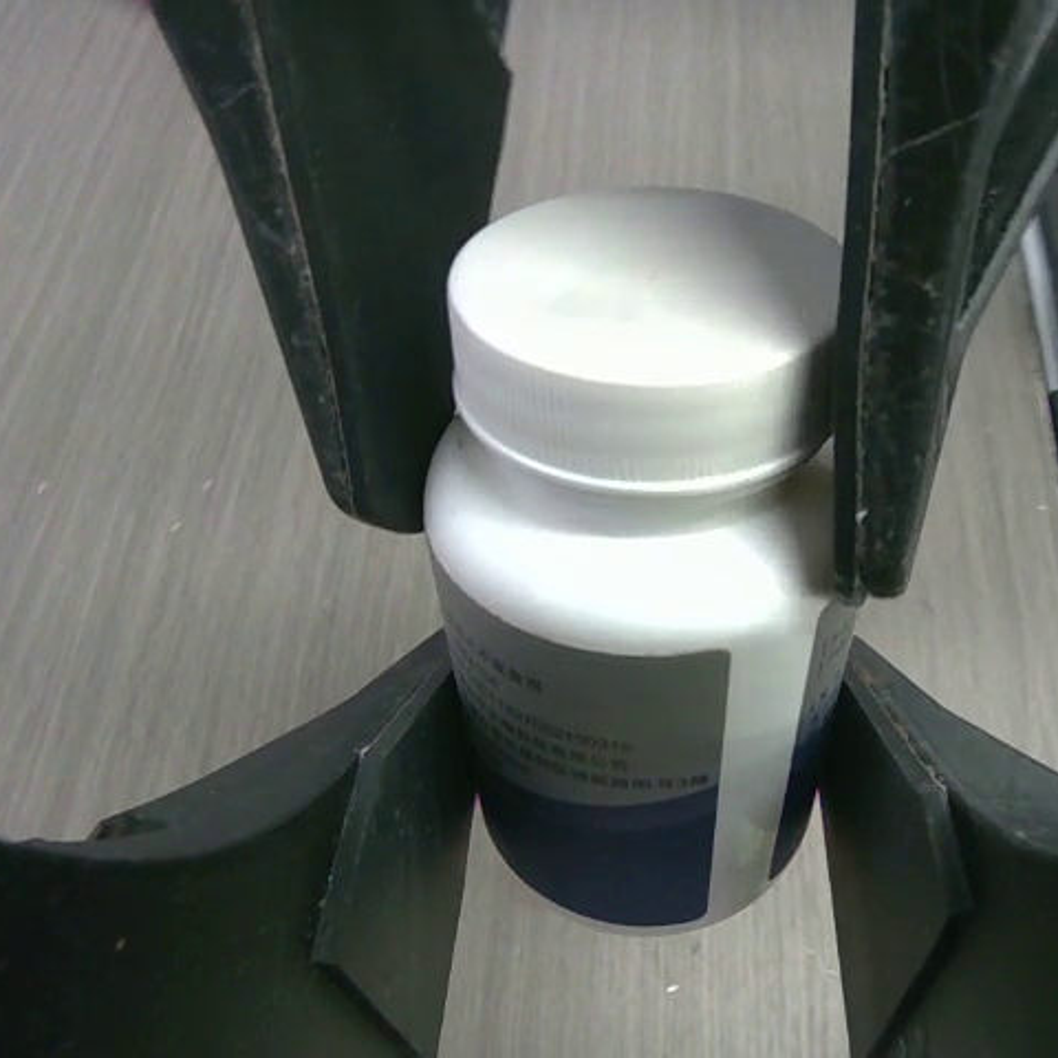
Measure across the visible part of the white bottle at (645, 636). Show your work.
Physical span ≈ 9.1 cm
Edge pixels: (620, 190), (662, 929)
Apparent span = √((662 - 620)² + (929 - 190)²) = 740 px
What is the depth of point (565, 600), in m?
0.089
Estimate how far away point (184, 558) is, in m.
0.374
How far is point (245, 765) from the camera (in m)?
0.090
